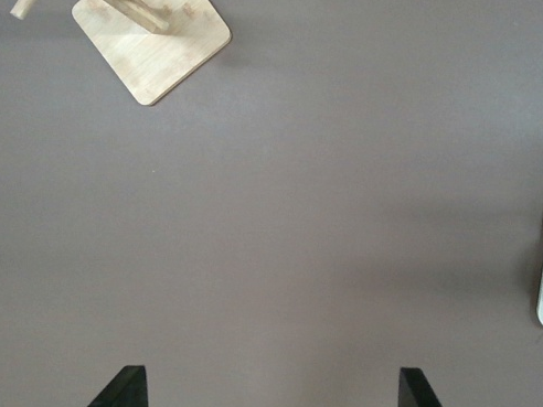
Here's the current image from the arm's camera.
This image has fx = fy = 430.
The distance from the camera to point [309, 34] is 59.2 centimetres.
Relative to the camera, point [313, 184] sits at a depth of 61.5 centimetres.
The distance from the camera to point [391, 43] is 58.1 centimetres.
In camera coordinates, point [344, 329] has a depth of 63.5 centimetres.
